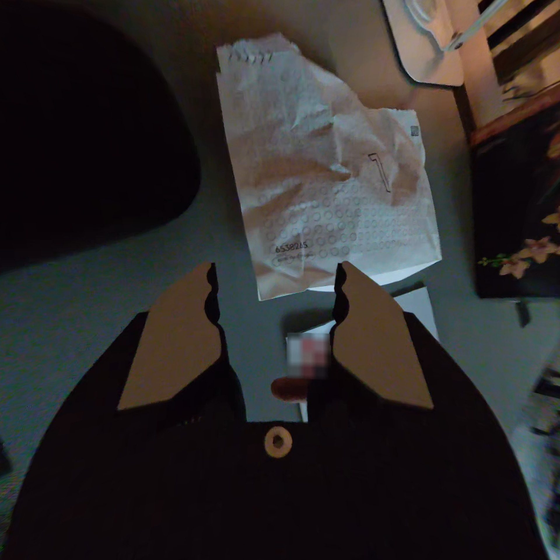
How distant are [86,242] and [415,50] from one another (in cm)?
44.1

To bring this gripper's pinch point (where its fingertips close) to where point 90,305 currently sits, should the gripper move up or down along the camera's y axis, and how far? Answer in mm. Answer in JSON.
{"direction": "down", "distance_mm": 25}

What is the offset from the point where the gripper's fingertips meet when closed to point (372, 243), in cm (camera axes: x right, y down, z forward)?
(7.4, -1.8, 4.2)

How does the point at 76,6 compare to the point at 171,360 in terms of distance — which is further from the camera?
the point at 76,6

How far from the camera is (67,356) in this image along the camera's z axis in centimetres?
12.4

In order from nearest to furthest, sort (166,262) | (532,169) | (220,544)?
(220,544) → (166,262) → (532,169)

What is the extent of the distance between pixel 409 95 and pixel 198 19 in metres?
0.261

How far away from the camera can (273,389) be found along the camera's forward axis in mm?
116

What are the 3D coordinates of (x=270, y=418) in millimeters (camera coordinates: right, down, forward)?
(-7, 102, 173)

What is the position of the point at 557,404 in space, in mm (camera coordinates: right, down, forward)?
(2410, 1079, 2038)

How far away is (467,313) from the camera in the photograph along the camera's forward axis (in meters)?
0.315

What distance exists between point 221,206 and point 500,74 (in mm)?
2879

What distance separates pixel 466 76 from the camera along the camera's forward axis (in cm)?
38.2

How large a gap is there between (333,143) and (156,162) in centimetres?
12.4

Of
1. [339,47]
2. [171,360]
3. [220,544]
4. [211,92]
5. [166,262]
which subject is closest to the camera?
[220,544]

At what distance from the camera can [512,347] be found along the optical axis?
36.7cm

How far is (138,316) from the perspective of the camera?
86 mm

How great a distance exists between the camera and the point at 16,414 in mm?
113

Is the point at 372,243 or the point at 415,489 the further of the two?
the point at 372,243

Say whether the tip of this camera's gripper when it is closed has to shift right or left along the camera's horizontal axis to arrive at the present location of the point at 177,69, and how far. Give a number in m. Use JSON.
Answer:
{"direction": "left", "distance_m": 0.071}

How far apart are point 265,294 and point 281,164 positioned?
0.093 meters

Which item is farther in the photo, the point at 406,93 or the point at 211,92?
the point at 406,93

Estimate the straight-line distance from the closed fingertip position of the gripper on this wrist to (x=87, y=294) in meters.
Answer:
0.108

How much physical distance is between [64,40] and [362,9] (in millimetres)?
318

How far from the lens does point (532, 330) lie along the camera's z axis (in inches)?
16.12

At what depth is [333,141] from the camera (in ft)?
0.580

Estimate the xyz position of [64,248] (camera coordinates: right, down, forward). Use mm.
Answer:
(-110, -16, 119)
